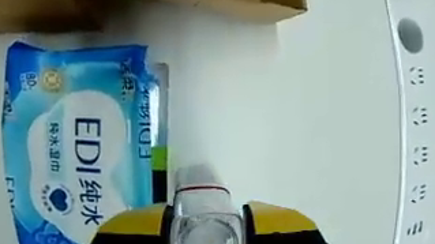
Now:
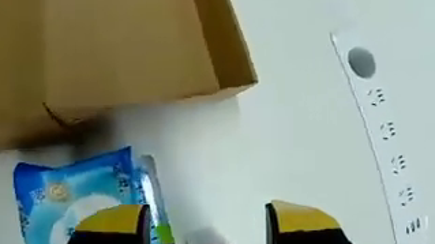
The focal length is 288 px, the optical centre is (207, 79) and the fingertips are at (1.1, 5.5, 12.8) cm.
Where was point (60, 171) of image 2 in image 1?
[60, 55]
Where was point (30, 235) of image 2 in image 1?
[10, 125]
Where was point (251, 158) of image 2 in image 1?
[275, 97]
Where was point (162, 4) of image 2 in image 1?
out of view
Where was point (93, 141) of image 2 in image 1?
[107, 35]
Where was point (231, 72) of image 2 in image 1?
out of view
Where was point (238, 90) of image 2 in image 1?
[281, 15]
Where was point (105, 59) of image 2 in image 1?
out of view
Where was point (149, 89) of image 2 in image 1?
out of view
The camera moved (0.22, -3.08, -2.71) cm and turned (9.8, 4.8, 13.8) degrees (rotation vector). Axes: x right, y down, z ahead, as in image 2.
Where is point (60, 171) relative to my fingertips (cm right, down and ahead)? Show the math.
Match in image 1: (60, 55)
Lens distortion: too large to triangulate
Estimated depth ≈ 18.6 cm
Right of the camera ≈ -10.9 cm
Down from the camera ≈ 6.8 cm
From the fingertips = (right, down, depth) - fingertips = (-10.9, 6.8, 18.6) - (1.1, 5.5, 12.8) = (-12.0, 1.3, 5.8) cm
Between the fingers? no
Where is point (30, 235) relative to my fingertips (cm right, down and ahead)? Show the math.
Match in image 1: (10, 125)
Lens distortion: too large to triangulate
Estimated depth ≈ 17.5 cm
Right of the camera ≈ -14.3 cm
Down from the camera ≈ 12.6 cm
From the fingertips = (right, down, depth) - fingertips = (-14.3, 12.6, 17.5) - (1.1, 5.5, 12.8) = (-15.4, 7.1, 4.7) cm
Between the fingers? no
